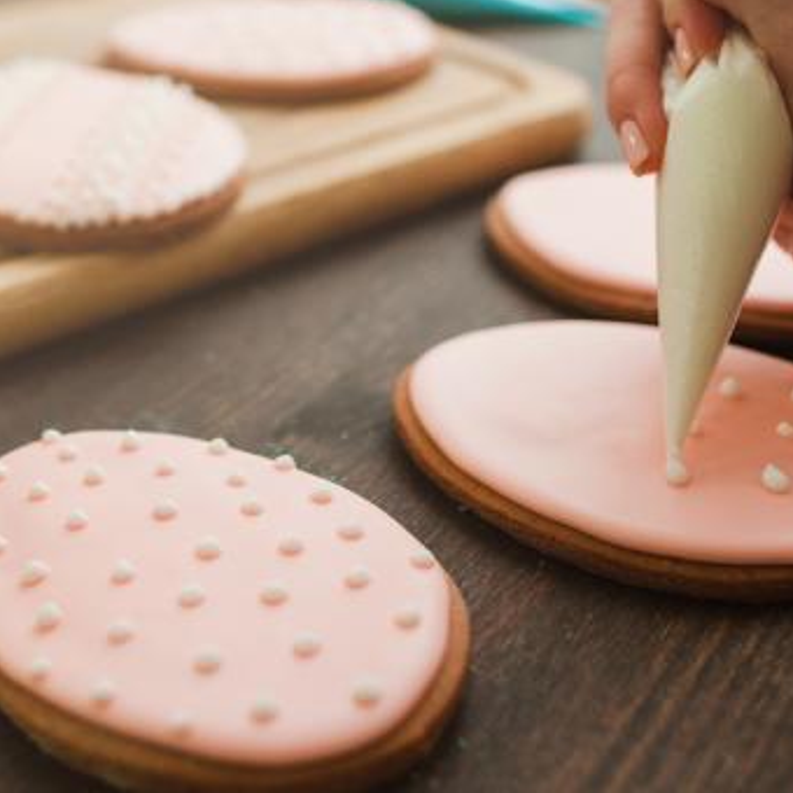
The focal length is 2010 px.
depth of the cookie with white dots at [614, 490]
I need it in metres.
The range from the camera to the cookie with white dots at [614, 490] is 0.37 metres.
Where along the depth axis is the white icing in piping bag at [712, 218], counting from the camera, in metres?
Relative to the camera, the white icing in piping bag at [712, 218] sits at a depth of 0.36 metres.
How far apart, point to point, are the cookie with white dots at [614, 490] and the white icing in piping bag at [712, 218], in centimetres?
A string stretched from the cookie with white dots at [614, 490] to the white icing in piping bag at [712, 218] would measure 5 centimetres.
